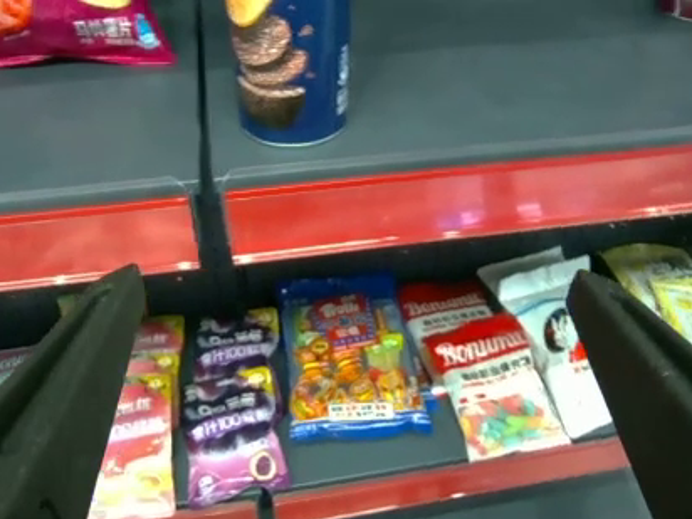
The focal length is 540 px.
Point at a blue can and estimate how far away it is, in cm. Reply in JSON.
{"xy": [288, 32], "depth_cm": 26.0}
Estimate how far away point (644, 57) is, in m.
0.37
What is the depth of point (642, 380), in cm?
10.1
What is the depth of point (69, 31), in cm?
36.4
